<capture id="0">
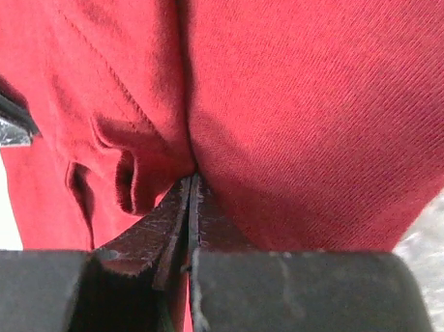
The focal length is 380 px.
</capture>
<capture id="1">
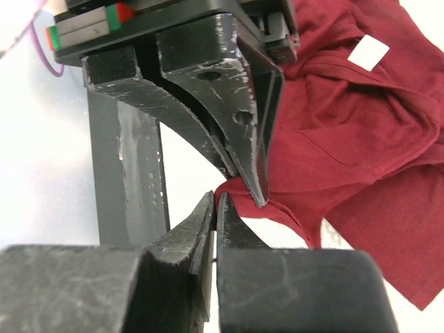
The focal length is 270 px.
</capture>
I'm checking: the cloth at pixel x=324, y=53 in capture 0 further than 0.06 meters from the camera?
Yes
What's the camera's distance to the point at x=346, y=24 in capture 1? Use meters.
0.333 meters
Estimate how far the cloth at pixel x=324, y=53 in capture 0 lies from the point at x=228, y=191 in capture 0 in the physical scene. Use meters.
0.055 meters
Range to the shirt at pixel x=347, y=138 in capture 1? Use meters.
0.324 meters
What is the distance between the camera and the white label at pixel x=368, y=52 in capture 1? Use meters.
0.331 meters
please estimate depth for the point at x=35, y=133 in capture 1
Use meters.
0.479 meters
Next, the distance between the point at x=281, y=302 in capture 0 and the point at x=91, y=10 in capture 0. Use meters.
0.122 meters
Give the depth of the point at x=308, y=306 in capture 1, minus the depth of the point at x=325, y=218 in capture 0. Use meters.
-0.078 meters
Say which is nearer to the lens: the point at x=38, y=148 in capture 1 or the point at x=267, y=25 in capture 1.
The point at x=267, y=25 in capture 1
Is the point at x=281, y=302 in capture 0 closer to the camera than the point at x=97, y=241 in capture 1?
Yes
